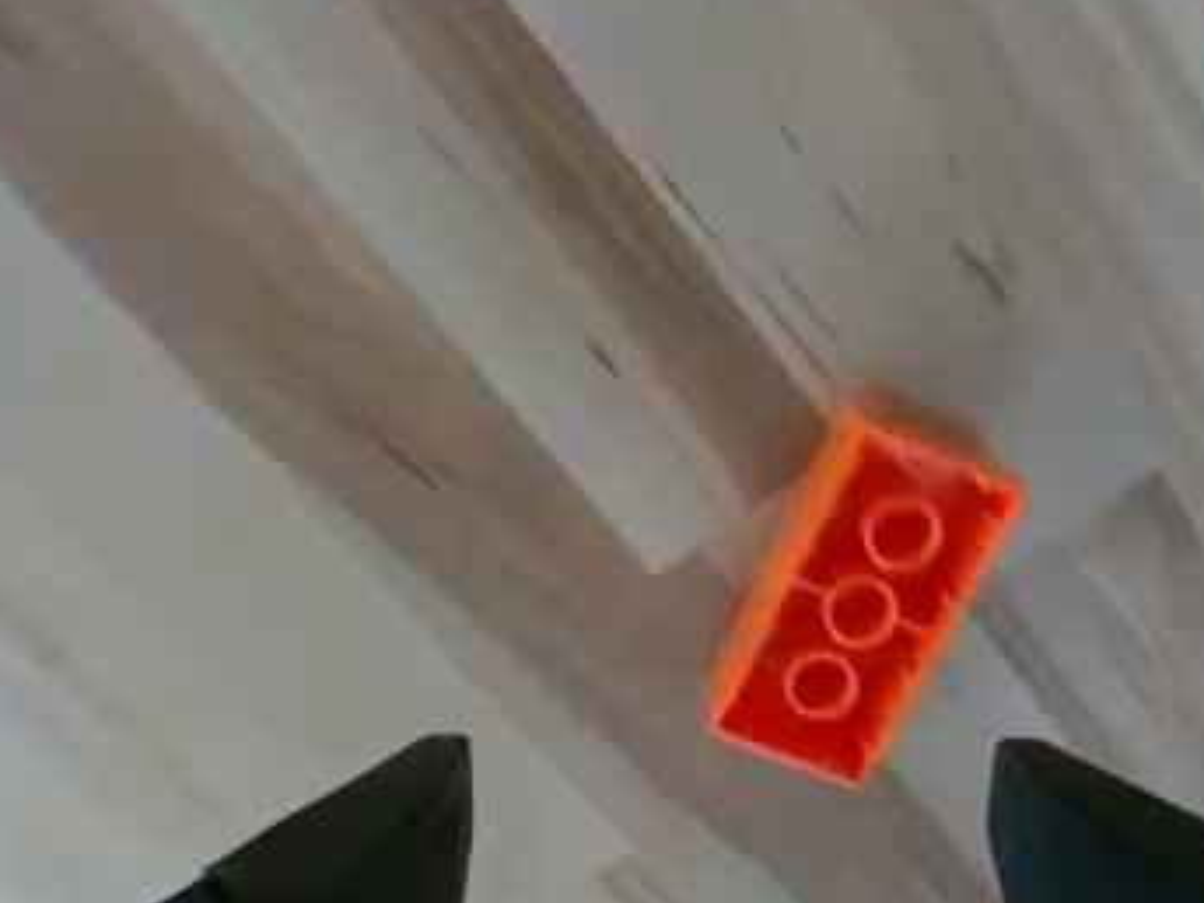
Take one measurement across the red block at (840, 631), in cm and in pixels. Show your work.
Real size ~ 6.6 cm
Edges: (778, 756), (936, 440)
Apparent size = sqrt((936 - 778)**2 + (756 - 440)**2) = 353 px
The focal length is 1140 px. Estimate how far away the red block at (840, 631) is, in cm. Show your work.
Distance = focal length * real size / apparent size = 1140 * 6.6 / 353 = 21.3 cm
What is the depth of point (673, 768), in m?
0.25
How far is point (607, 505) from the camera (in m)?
0.22
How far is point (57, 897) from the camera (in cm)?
26.4
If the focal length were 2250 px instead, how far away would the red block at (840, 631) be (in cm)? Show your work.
Distance = focal length * real size / apparent size = 2250 * 6.6 / 353 = 42.1 cm
